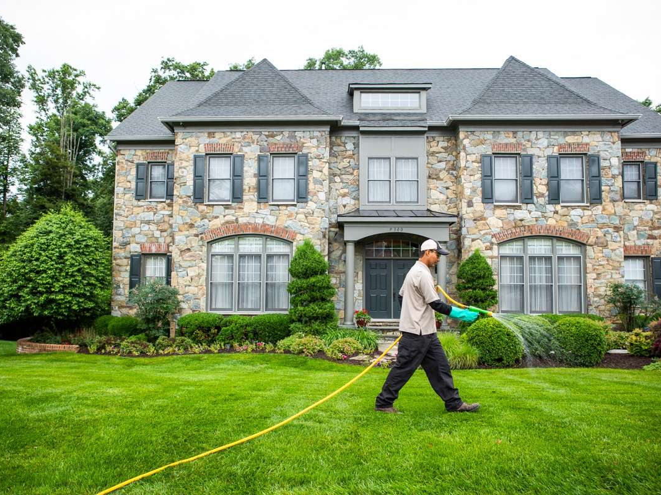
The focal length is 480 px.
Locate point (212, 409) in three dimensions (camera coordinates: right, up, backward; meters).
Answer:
(-1.34, -1.84, -5.47)

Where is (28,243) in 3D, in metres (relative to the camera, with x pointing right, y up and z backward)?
(-8.36, 0.11, -13.35)

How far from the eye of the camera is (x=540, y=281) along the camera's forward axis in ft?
45.8

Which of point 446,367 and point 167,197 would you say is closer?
point 446,367

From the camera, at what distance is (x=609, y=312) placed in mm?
13599

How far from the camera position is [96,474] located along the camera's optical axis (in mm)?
3662

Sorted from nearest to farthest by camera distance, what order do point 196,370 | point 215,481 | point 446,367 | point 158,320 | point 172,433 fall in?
point 215,481 → point 172,433 → point 446,367 → point 196,370 → point 158,320

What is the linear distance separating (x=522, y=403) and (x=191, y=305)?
1017cm

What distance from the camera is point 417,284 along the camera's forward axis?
543 centimetres

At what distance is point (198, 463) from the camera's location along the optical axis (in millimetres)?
3865

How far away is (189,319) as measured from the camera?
42.2 ft

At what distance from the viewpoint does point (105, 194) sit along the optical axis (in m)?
25.4

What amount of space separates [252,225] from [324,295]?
312 cm

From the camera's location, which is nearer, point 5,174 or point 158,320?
point 158,320

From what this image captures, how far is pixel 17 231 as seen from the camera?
19333 millimetres

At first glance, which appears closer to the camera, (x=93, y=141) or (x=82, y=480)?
(x=82, y=480)

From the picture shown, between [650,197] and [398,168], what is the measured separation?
305 inches

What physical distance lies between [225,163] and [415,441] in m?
11.6

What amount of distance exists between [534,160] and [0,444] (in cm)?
1390

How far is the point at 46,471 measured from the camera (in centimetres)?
370

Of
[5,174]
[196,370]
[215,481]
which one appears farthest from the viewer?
[5,174]

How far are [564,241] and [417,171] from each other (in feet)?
15.3

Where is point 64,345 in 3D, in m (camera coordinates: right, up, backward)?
(-7.02, -2.59, -12.73)
